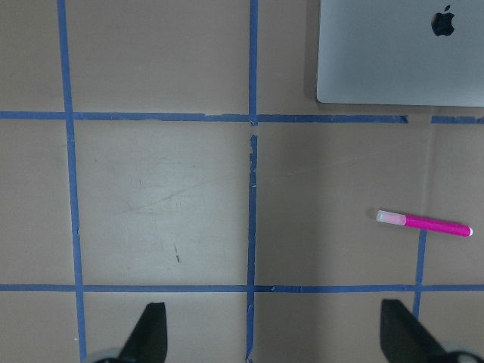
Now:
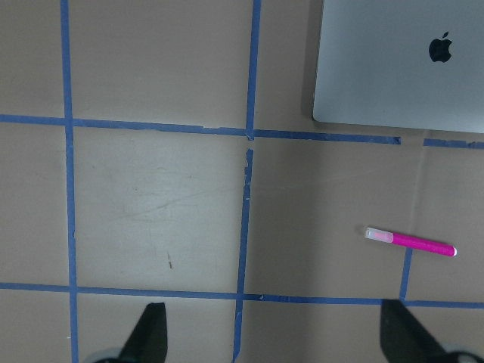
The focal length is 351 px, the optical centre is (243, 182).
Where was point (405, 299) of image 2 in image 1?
[422, 284]
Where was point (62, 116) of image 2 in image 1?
[62, 110]
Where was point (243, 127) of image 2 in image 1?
[246, 113]
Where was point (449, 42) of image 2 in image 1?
[451, 15]
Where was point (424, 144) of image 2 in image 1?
[432, 121]
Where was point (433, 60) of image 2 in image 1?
[436, 34]
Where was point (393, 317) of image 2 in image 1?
on the gripper
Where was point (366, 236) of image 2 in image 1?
[378, 219]
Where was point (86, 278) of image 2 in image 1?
[92, 276]
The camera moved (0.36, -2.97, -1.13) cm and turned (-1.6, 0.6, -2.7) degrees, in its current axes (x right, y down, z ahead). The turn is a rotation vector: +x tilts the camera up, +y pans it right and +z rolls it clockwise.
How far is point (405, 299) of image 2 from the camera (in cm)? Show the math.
Match in image 1: (422, 284)
Lens distortion: small
Without the rotation = (422, 284) rotated by (1.6, -0.6, 2.7) degrees = (411, 281)
Parallax in y = 281 - 299 = -18 px
Pixels from centre = 281 - 182 = 99 px
Depth = (focal length * move down - pixels from centre * move ahead) / parallax = (351 * (-2.97) - 99 * (-1.13)) / (-18) = (-1042.47 - (-111.87)) / (-18) = -930.6 / (-18) = 51.7 cm
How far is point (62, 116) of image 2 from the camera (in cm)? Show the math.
Match in image 1: (62, 110)
Lens distortion: small
Without the rotation = (62, 110) rotated by (1.6, -0.6, 2.7) degrees = (60, 91)
Parallax in y = 91 - 116 = -25 px
Pixels from centre = 91 - 182 = -91 px
Depth = (focal length * move down - pixels from centre * move ahead) / parallax = (351 * (-2.97) - (-91) * (-1.13)) / (-25) = (-1042.47 - 102.83) / (-25) = -1145.3 / (-25) = 45.8 cm
